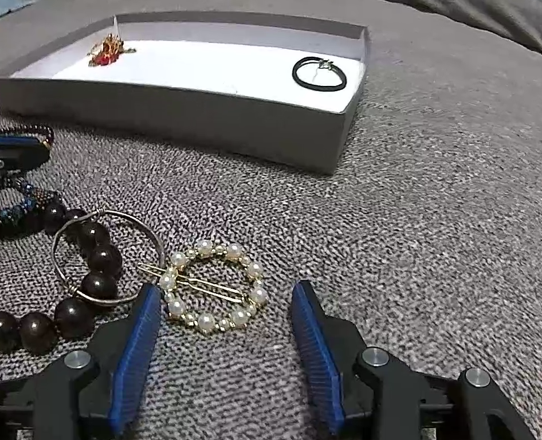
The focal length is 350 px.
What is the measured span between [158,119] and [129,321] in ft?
0.444

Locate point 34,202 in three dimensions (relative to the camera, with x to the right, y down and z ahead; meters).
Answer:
(-0.113, -0.008, 0.142)

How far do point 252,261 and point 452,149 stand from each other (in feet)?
0.522

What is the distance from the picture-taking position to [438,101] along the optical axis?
262mm

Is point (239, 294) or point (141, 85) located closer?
point (239, 294)

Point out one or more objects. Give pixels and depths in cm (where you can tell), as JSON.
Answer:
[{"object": "pearl ring clip", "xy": [216, 285]}, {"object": "black band", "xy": [319, 73]}, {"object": "large dark bead bracelet", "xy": [26, 289]}, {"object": "grey textured blanket", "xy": [456, 260], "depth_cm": 14.2}, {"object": "thin metal hoop", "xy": [107, 254]}, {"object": "shallow grey box", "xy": [169, 116], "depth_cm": 18.7}]

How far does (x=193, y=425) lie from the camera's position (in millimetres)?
92

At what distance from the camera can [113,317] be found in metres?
0.117

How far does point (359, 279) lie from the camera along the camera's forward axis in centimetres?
13.5

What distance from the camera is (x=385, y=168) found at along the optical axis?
7.46 inches

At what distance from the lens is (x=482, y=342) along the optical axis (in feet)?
0.366

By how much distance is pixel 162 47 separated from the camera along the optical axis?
33.1cm

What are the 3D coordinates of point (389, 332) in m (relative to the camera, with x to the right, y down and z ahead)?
(0.043, 0.040, 0.116)

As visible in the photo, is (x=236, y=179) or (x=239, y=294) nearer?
(x=239, y=294)

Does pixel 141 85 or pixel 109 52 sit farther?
pixel 109 52

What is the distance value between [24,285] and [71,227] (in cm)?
3.5

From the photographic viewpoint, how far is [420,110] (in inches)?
9.66

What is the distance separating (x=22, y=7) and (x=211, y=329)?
94.0cm
